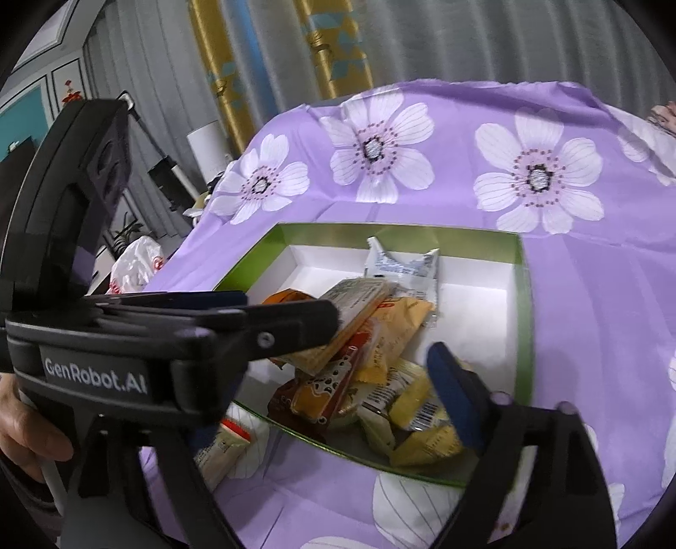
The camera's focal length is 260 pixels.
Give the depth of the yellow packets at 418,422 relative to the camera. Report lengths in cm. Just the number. 13.5
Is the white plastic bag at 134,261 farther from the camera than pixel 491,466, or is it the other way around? white plastic bag at 134,261
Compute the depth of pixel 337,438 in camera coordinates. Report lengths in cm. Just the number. 16.1
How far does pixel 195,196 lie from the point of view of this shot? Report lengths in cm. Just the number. 118.9
